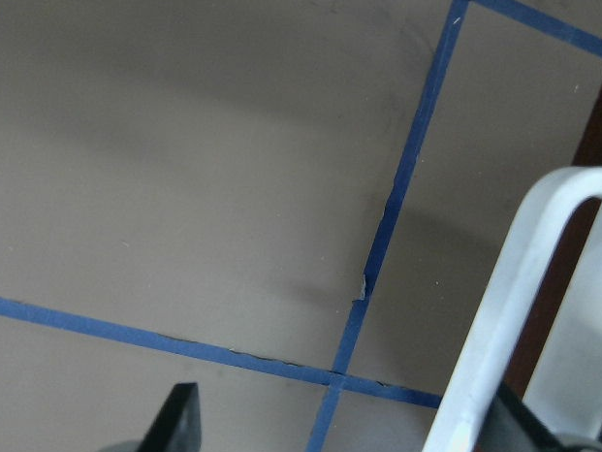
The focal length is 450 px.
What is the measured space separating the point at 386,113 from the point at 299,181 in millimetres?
64

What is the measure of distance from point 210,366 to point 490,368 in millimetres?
181

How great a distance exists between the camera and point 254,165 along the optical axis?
25.4 centimetres

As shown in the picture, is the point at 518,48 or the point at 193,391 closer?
the point at 193,391

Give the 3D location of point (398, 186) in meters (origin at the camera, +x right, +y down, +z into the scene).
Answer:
(0.059, -0.024, 0.269)

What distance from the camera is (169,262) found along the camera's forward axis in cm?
25.7

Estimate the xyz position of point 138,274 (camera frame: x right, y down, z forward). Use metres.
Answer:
(-0.093, 0.027, 0.256)

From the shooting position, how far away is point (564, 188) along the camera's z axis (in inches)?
5.50

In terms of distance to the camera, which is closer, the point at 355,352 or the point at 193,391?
the point at 193,391

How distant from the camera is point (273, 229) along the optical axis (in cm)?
26.2

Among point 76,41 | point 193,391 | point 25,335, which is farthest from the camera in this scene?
point 25,335

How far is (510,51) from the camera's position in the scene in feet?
0.862

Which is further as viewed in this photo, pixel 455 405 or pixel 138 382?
pixel 138 382

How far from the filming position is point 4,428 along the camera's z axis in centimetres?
26.2

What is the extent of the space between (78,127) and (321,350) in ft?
0.623

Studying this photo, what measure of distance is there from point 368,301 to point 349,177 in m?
0.078

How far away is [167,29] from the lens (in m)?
0.234

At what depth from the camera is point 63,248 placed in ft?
0.813

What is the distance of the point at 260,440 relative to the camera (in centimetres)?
28.7

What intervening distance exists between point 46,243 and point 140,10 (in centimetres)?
13.5

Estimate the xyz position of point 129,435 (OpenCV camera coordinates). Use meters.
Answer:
(-0.104, 0.128, 0.273)

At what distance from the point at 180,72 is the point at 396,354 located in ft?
0.701

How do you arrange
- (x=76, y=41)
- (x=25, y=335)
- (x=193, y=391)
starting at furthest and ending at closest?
1. (x=25, y=335)
2. (x=76, y=41)
3. (x=193, y=391)
